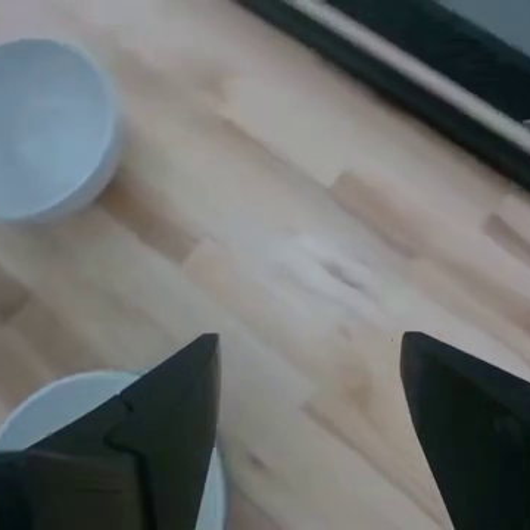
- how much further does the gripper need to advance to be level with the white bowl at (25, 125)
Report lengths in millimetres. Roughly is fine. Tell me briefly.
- 344 millimeters along the approach axis.
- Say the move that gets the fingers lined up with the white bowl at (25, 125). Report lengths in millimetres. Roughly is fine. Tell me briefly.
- Go 225 millimeters to the left and 25 millimeters up.
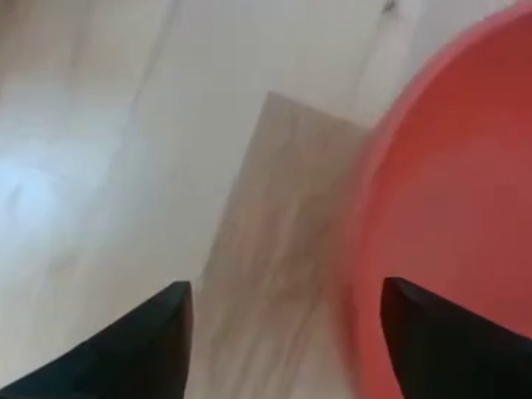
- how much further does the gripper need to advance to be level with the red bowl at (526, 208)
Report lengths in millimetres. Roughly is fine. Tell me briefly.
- 67 millimeters along the approach axis.
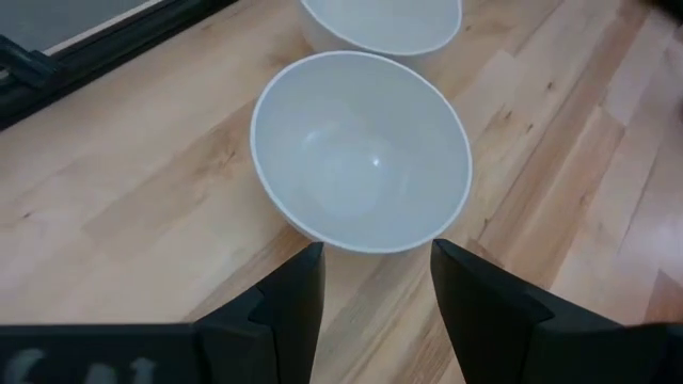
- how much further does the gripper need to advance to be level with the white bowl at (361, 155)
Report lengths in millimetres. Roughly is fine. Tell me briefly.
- 190 millimeters along the approach axis.
